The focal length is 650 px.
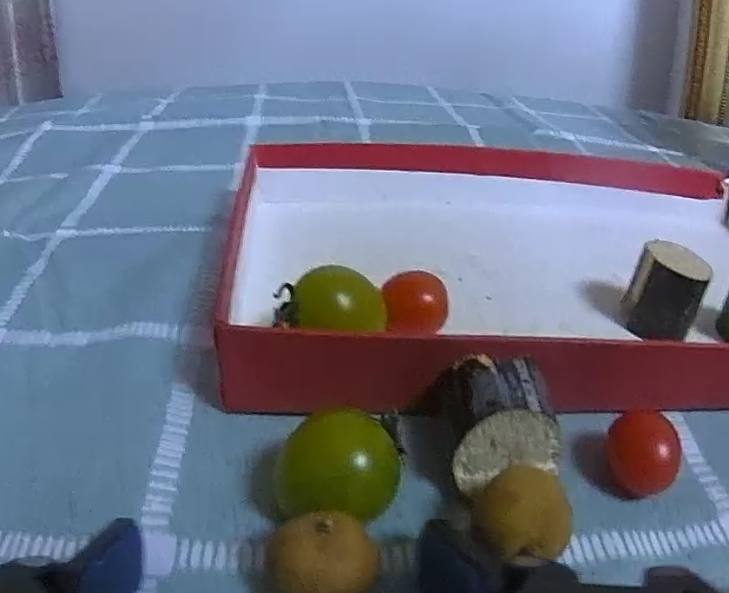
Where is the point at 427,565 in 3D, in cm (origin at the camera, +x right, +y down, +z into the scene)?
(1.4, 5.5, 12.5)

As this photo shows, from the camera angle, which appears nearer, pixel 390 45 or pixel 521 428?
pixel 521 428

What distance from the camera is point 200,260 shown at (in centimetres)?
30.0

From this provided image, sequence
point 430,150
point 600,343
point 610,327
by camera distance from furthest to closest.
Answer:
point 430,150 → point 610,327 → point 600,343

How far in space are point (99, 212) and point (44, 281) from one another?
3.27 inches

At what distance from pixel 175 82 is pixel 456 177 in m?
0.996

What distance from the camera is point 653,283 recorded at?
256 mm

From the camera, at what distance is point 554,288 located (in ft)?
0.961

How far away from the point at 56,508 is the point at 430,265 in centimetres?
19.6

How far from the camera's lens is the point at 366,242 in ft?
1.044

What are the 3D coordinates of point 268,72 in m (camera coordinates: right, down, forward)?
(-0.170, -0.425, 1.161)

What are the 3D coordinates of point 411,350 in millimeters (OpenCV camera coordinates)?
(14, 16, 194)

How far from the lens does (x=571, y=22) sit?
3.341ft

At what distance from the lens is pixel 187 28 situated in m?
1.139

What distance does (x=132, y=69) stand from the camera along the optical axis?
3.917ft

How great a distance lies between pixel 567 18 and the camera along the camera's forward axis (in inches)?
40.00

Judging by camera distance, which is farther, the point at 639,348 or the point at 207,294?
the point at 207,294

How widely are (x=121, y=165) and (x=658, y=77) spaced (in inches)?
38.14

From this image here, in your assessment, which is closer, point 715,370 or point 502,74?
point 715,370

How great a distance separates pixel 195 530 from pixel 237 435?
4.1cm

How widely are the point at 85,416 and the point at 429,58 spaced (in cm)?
103.7

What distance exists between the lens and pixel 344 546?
0.454 feet

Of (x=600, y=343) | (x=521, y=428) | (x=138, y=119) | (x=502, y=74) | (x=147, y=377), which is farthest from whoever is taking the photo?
(x=502, y=74)
